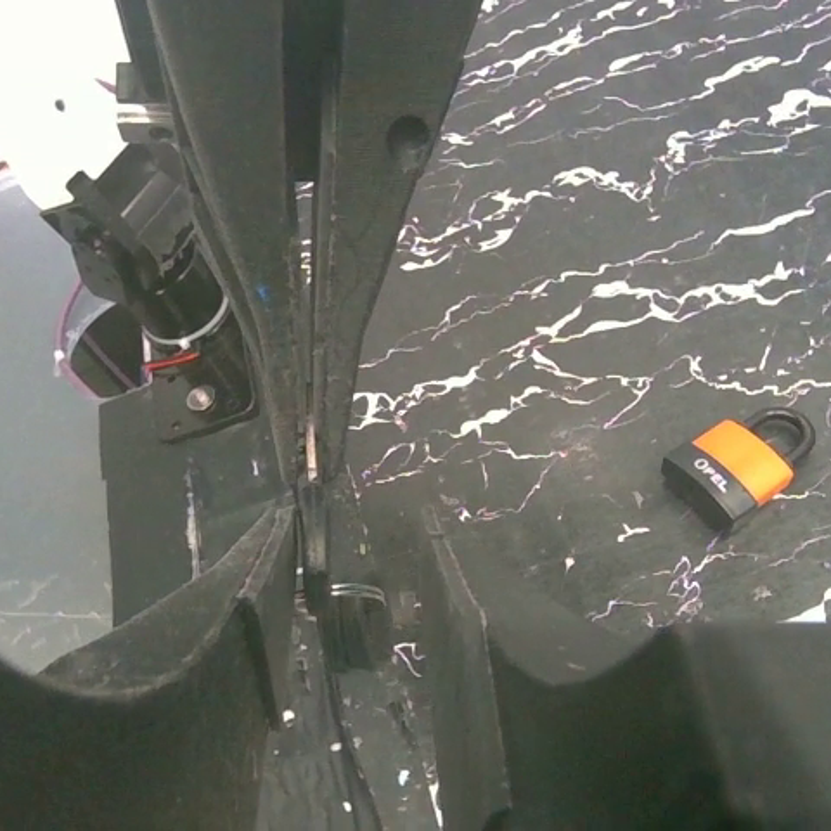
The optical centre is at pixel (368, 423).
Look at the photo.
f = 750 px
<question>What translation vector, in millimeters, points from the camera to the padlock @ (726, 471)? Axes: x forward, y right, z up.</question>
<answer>(355, 170, -23)</answer>
